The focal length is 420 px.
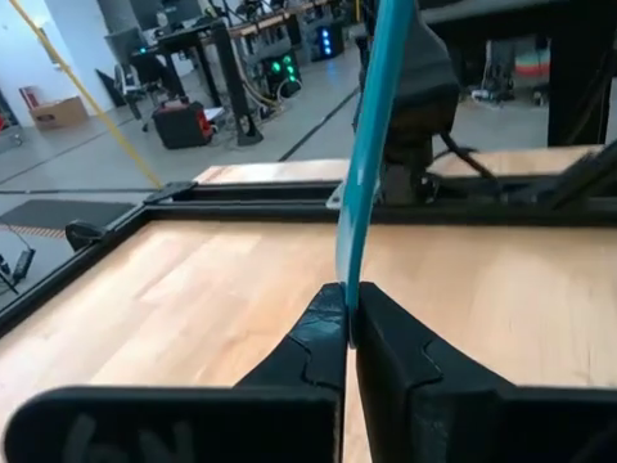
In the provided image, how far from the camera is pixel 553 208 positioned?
0.373m

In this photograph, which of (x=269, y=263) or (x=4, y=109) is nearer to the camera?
(x=269, y=263)

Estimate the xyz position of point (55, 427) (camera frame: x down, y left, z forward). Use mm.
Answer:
(17, 22, 35)

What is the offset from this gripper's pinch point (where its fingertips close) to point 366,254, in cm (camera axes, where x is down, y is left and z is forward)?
(0.2, -4.8, 29.7)

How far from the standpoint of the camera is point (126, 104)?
5541 millimetres

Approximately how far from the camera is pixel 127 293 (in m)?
0.442

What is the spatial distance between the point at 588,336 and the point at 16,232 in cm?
375.1

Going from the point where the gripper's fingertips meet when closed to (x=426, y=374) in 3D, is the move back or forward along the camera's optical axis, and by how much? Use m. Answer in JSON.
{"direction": "back", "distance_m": 0.048}

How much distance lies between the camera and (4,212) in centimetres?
356.9

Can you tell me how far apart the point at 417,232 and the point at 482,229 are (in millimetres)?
61

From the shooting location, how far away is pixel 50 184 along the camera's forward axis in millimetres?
3922

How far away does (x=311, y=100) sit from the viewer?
447.2 centimetres

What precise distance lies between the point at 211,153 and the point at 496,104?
7.735 ft

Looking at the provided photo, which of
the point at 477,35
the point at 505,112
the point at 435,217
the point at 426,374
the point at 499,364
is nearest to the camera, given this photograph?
the point at 426,374

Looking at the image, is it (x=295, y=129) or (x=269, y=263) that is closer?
(x=269, y=263)

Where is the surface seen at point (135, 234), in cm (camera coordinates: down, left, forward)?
(0.5, 23.8, 56.9)

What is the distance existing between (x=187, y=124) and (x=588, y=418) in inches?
161.88

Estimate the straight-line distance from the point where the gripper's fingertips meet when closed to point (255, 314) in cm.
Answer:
26.6

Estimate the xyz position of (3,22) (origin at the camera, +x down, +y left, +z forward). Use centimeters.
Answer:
(-256.4, 375.1, 504.8)

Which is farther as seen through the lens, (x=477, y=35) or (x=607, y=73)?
(x=477, y=35)

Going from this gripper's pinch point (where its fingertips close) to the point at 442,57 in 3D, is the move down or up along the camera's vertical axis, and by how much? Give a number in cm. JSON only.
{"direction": "up", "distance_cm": 17.2}

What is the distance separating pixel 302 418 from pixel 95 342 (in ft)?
1.341

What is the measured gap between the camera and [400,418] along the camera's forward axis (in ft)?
0.218

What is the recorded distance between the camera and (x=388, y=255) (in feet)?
1.299

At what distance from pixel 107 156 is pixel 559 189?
4.684 metres

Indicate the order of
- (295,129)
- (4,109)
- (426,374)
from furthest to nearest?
(4,109) → (295,129) → (426,374)

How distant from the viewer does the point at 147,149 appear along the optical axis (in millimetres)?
4294
